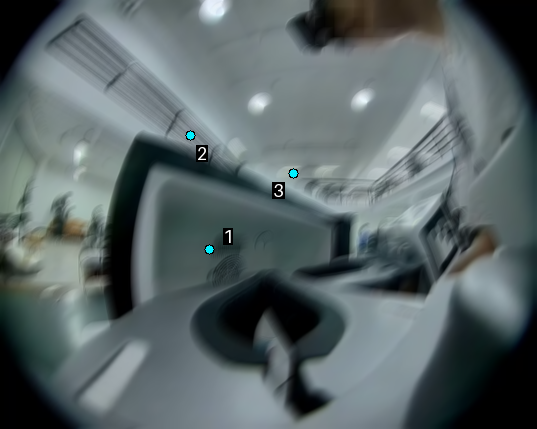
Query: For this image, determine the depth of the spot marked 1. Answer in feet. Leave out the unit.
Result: 1.0
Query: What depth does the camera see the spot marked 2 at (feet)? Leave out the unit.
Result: 8.8
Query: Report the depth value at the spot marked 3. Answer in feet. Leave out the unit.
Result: 26.7
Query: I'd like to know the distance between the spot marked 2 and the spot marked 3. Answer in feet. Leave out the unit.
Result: 22.0
